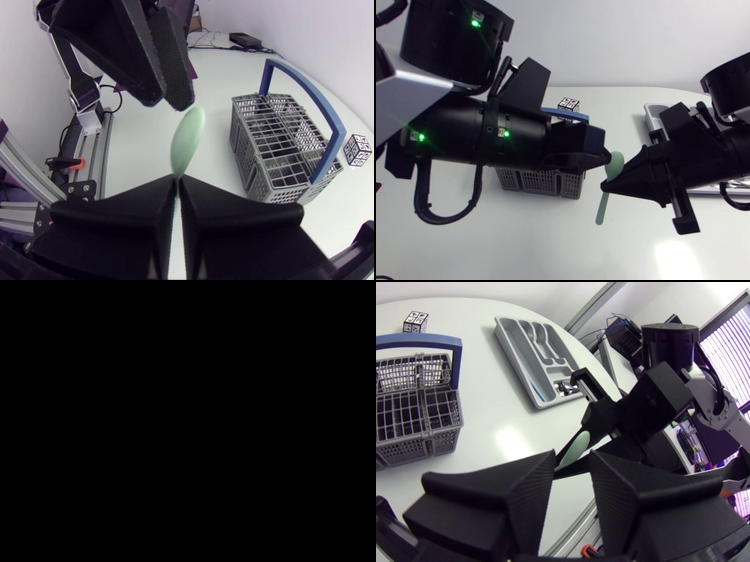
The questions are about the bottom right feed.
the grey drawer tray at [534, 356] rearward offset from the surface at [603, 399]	14 inches
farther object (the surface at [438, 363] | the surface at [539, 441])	The surface at [539, 441]
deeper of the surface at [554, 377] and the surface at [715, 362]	The surface at [715, 362]
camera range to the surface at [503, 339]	19 inches
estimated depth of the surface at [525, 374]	18 inches
